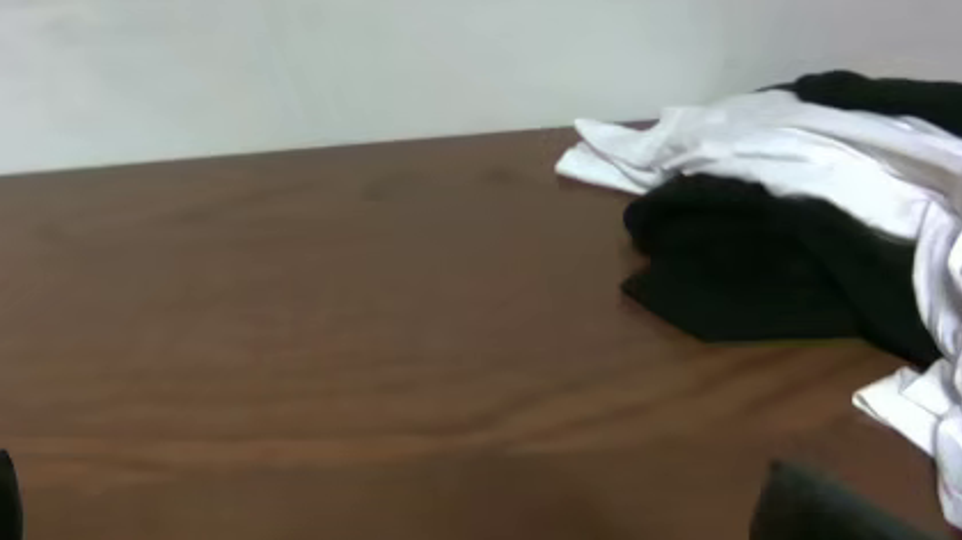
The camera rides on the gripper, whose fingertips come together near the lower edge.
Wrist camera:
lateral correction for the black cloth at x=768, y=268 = right
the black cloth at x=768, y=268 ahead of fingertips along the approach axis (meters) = 0.275
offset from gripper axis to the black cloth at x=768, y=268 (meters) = right 0.197 and down 0.101
